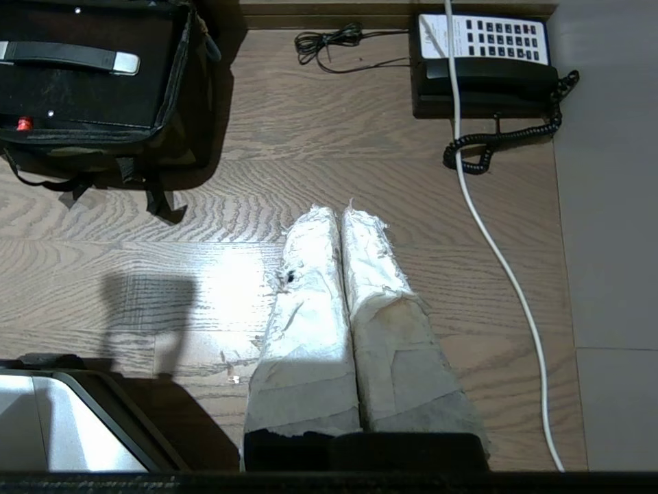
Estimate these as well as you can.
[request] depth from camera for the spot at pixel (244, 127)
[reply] The spot at pixel (244, 127) sits about 71.1 centimeters away.
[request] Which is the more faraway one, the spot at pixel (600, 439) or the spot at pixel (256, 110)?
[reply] It's the spot at pixel (256, 110).
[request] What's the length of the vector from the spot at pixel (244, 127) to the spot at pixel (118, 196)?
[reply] Somewhere around 22.6 centimeters.
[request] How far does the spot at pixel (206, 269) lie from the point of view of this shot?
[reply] About 66.2 centimeters.
